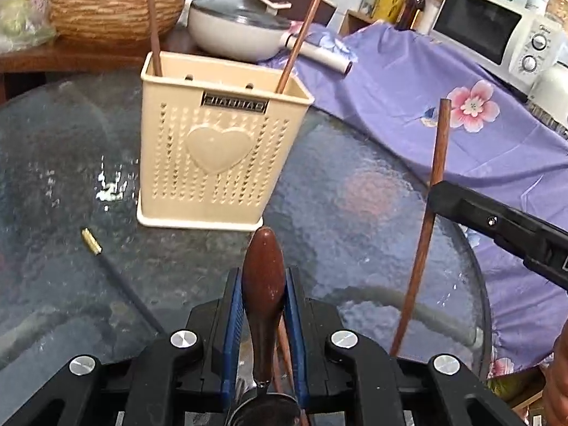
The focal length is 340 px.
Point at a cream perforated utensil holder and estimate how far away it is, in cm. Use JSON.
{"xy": [220, 156], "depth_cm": 28.8}
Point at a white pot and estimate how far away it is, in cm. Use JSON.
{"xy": [240, 32], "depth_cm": 75.0}
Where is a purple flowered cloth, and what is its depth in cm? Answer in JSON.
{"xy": [457, 127], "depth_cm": 78.0}
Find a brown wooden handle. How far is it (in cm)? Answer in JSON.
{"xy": [264, 285], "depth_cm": 10.5}
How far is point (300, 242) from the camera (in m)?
0.369
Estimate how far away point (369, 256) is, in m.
0.380
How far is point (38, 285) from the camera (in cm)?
23.1
